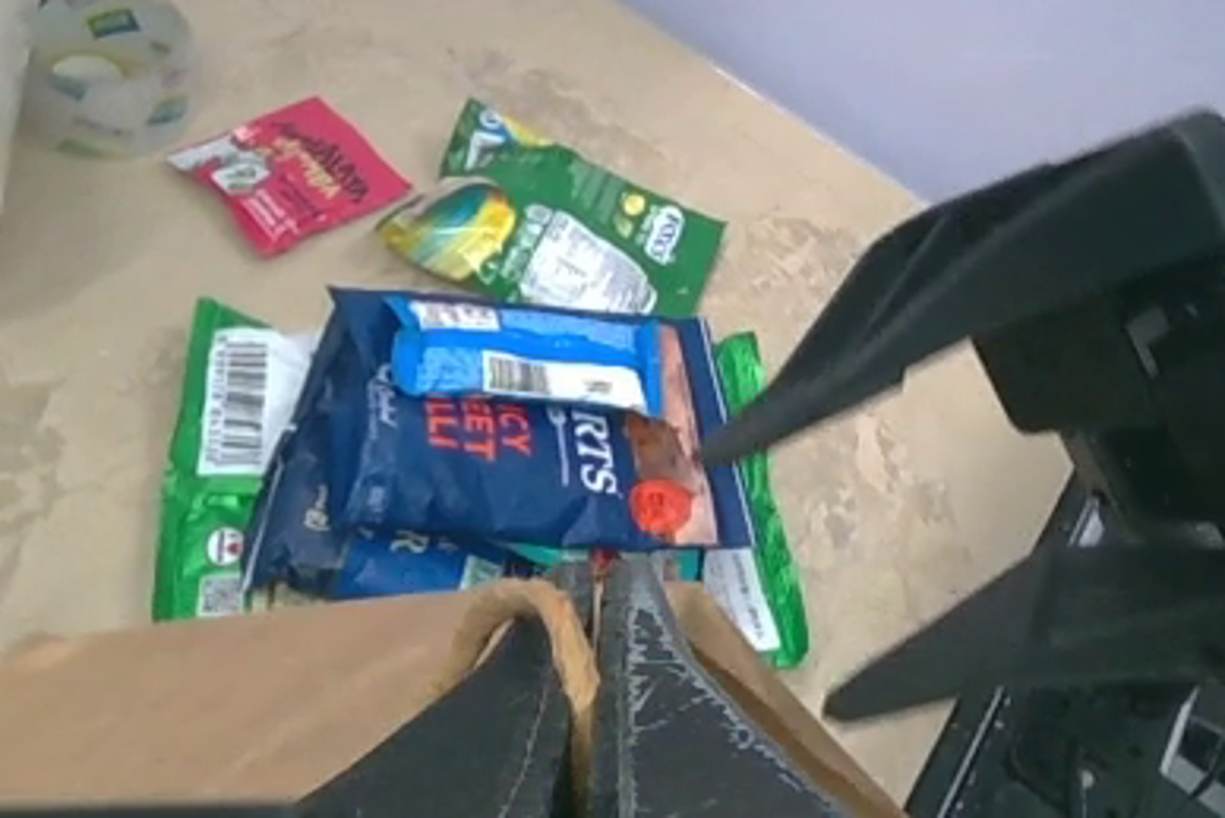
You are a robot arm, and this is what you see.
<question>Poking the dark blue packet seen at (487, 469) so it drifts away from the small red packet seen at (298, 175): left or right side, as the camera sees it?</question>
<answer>Left.</answer>
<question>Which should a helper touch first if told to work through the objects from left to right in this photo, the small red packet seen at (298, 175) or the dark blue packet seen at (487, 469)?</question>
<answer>The small red packet.</answer>
